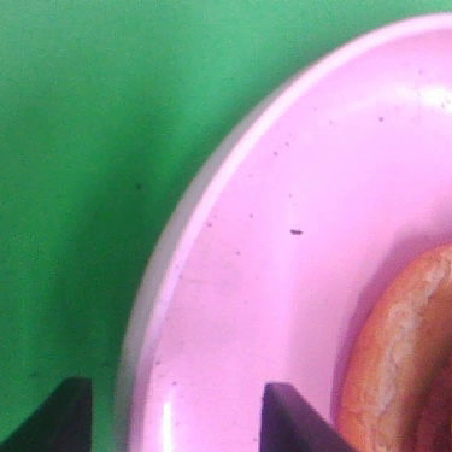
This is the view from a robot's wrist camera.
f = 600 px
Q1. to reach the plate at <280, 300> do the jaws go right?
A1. yep

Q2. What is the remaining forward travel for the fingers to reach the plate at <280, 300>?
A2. around 0.043 meters

